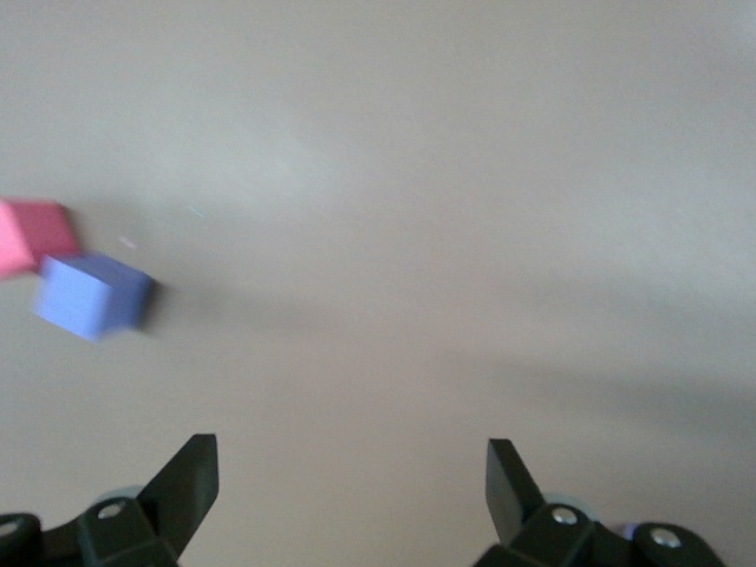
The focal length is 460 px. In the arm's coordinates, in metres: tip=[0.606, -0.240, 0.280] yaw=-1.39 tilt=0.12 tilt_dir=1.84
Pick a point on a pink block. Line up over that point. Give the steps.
Pink block: pixel (36, 229)
Going straight down, the gripper lands at: (407, 323)
Gap right in the image: about -0.349 m
Gap up in the image: about 0.098 m
Image right, in the arm's axes = (cos(yaw), sin(yaw)) = (cos(-1.39), sin(-1.39)) = (0.180, -0.984)
Image up, in the arm's axes = (-sin(yaw), cos(yaw)) = (0.984, 0.180)
Move = gap right * image right + gap up * image up = -0.349 * (0.180, -0.984) + 0.098 * (0.984, 0.180) = (0.034, 0.361) m
New position = tip + move = (0.606, -0.240) + (0.034, 0.361) = (0.640, 0.121) m
Length of the move = sqrt(0.034^2 + 0.361^2) = 0.363 m
Lined up to begin with (within 0.02 m)? 0.363 >= 0.02, so no
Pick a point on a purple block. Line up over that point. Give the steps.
Purple block: pixel (92, 295)
Going straight down, the gripper lands at: (407, 323)
Gap right in the image: about -0.284 m
Gap up in the image: about 0.036 m
Image right, in the arm's axes = (cos(yaw), sin(yaw)) = (cos(-1.39), sin(-1.39)) = (0.180, -0.984)
Image up, in the arm's axes = (-sin(yaw), cos(yaw)) = (0.984, 0.180)
Move = gap right * image right + gap up * image up = -0.284 * (0.180, -0.984) + 0.036 * (0.984, 0.180) = (-0.016, 0.286) m
New position = tip + move = (0.606, -0.240) + (-0.016, 0.286) = (0.590, 0.046) m
Length of the move = sqrt((-0.016)^2 + 0.286^2) = 0.286 m
Lined up to begin with (within 0.02 m)? 0.286 >= 0.02, so no
